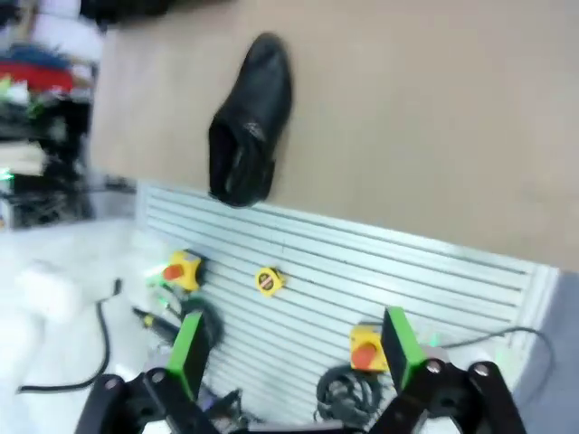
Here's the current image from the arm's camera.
Distance of the ribbed metal panel located at <363, 272> from the lens? Measure in mm.
607 mm
Estimate depth: the shoe located at <249, 123>. Measure in mm.
443 mm
Depth estimate for the point at <317, 12>, please. Measure in mm.
440 mm
Camera-to-point at <204, 225> range? Measure in mm.
801 mm
Is the point at <215, 305> located more distant from the camera compared to the point at <520, 12>? Yes or no?
Yes
distance camera the point at <291, 246>
Measure in mm.
681 mm
Tell me how far into the scene the point at <489, 58> sits, measured from the camera. Measure in mm.
334 mm
So how far away from us is the point at <393, 210> in this picture? Measure in mm.
432 mm
